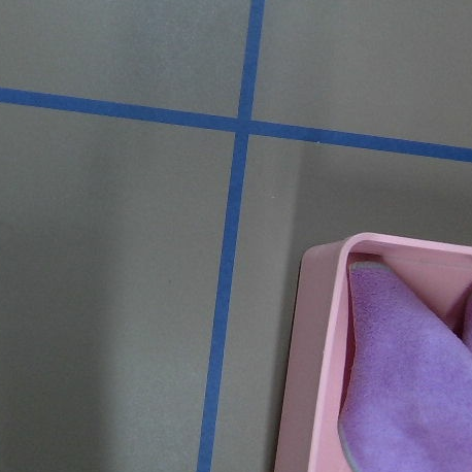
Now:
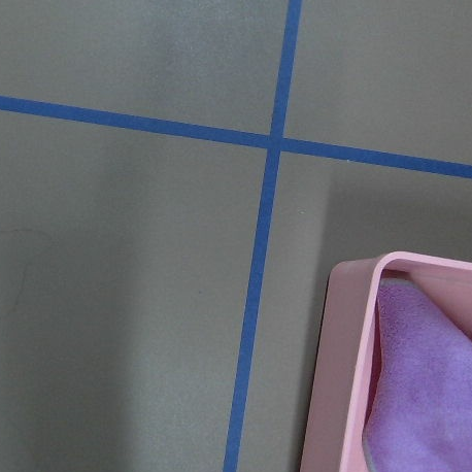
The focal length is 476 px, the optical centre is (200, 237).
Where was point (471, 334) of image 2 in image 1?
[445, 317]
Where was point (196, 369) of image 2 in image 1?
[167, 360]
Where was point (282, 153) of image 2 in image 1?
[251, 136]
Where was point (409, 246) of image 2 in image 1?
[381, 228]
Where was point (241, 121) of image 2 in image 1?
[208, 103]
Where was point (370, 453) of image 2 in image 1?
[346, 440]
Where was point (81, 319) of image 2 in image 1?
[48, 313]
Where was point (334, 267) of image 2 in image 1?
[305, 252]
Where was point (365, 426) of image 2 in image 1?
[340, 412]
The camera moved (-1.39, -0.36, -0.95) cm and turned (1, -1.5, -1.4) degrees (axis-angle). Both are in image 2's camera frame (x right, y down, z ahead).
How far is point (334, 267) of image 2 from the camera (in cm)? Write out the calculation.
Same point in image 1: (305, 252)
Lens distortion: small
Without the rotation = (305, 252) rotated by (-1, 1.5, 1.4) degrees = (318, 263)
Disparity in x = 318 - 334 = -16 px
Pixels from centre = 318 - 200 = 118 px
Depth = (focal length · move right - pixels from centre · move ahead) / disparity = (476 · (-1.39) - 118 · (-0.95)) / (-16) = (-661.64 - (-112.1)) / (-16) = -549.54 / (-16) = 34.3 cm
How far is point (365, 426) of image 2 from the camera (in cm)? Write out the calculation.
Same point in image 1: (340, 412)
Lens distortion: small
Without the rotation = (340, 412) rotated by (-1, 1.5, 1.4) degrees = (350, 427)
Disparity in x = 350 - 365 = -15 px
Pixels from centre = 350 - 200 = 150 px
Depth = (focal length · move right - pixels from centre · move ahead) / disparity = (476 · (-1.39) - 150 · (-0.95)) / (-15) = (-661.64 - (-142.5)) / (-15) = -519.14 / (-15) = 34.6 cm
